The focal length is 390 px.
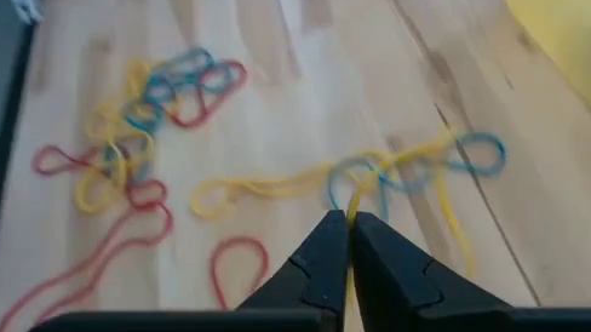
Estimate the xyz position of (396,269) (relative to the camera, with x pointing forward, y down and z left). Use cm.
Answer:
(7.1, 1.9, -1.9)

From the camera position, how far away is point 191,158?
0.318 metres

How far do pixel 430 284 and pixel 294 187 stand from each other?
0.218m

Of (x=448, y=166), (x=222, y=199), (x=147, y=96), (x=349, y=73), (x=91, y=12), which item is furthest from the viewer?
(x=91, y=12)

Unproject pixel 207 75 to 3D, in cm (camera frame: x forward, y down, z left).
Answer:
(35.7, -8.1, 7.8)

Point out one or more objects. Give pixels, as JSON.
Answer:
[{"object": "yellow rubber band", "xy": [298, 184]}]

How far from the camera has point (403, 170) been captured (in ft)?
0.876

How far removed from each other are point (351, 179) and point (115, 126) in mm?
216

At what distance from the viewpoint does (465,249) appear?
0.233 metres

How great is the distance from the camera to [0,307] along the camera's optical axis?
0.295 m

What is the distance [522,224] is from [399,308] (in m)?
0.203

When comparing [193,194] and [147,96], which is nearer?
[193,194]

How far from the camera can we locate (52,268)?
30.0 cm

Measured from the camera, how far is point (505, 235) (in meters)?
0.230

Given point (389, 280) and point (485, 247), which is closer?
point (389, 280)

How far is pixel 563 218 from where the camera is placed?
226 millimetres

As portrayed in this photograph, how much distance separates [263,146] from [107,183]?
0.132 metres

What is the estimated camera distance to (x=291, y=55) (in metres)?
0.344
